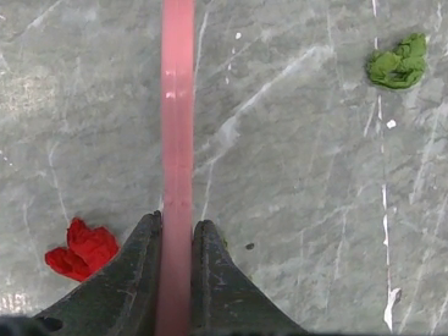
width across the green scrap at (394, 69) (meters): 0.03
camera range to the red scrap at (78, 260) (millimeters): 303
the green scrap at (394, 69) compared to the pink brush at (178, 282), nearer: pink brush
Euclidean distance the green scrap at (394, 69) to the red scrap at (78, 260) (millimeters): 234
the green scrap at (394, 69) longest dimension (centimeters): 4
